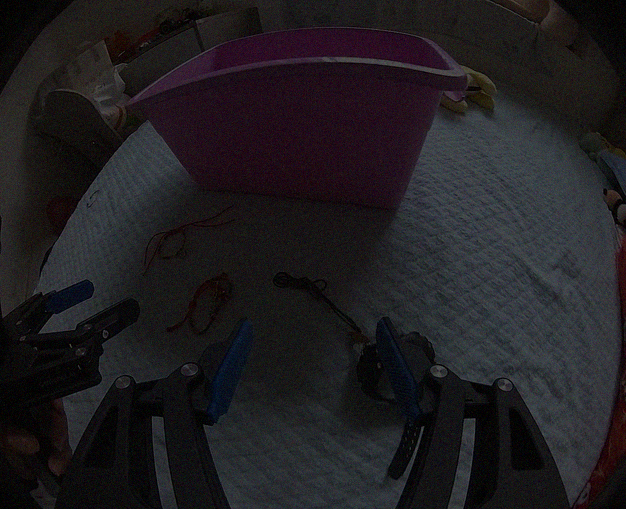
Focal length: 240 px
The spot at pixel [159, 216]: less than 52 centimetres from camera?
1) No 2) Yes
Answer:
2
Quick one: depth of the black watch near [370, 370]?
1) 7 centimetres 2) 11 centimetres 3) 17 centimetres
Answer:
3
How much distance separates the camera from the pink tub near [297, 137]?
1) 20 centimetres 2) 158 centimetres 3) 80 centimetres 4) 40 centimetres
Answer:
1
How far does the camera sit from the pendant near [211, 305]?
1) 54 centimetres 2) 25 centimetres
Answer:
2
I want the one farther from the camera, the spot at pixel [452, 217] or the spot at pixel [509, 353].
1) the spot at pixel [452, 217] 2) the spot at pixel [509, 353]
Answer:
1
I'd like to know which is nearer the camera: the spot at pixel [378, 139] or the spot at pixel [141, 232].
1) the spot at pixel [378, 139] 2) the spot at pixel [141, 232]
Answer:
1
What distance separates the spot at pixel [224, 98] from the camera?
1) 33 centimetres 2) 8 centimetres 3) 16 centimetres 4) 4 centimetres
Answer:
3
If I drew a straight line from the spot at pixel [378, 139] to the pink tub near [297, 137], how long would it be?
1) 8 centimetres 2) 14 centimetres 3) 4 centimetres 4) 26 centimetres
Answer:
1
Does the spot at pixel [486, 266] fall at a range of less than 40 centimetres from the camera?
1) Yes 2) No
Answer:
1
